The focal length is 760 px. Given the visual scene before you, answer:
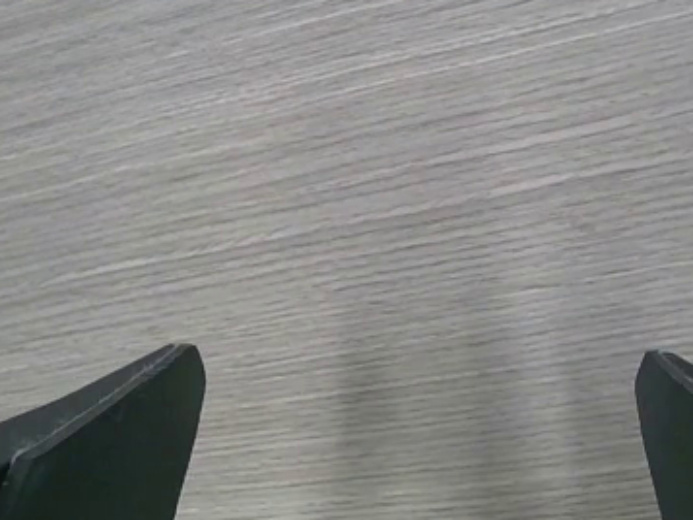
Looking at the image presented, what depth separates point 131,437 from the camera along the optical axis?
121 millimetres

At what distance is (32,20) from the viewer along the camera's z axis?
314 mm

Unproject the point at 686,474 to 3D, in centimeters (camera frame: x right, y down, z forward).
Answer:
(5.5, 3.5, 11.7)

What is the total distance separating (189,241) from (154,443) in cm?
13.8

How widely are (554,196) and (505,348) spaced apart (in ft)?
0.155

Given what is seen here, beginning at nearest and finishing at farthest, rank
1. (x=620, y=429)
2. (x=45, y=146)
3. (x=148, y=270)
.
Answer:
(x=620, y=429) → (x=148, y=270) → (x=45, y=146)

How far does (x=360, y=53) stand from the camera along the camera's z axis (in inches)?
10.11

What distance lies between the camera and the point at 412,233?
23.3cm

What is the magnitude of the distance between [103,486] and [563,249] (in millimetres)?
147

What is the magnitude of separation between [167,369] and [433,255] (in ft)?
0.361

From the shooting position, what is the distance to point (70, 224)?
0.921 feet

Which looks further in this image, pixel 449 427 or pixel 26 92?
pixel 26 92

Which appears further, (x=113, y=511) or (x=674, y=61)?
(x=674, y=61)

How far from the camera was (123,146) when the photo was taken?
281 millimetres

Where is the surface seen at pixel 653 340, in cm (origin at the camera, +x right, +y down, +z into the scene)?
(8.4, 2.2, 20.0)

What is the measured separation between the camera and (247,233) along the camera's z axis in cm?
25.4

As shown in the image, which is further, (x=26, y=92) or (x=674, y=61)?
(x=26, y=92)

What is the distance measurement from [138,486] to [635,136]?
0.166m

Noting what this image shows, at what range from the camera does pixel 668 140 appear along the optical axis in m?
0.212

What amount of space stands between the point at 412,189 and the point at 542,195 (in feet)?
0.133

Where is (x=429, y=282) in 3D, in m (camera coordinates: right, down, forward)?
(0.025, 0.007, 0.227)

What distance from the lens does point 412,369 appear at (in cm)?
22.2

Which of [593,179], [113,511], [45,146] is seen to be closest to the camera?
[113,511]
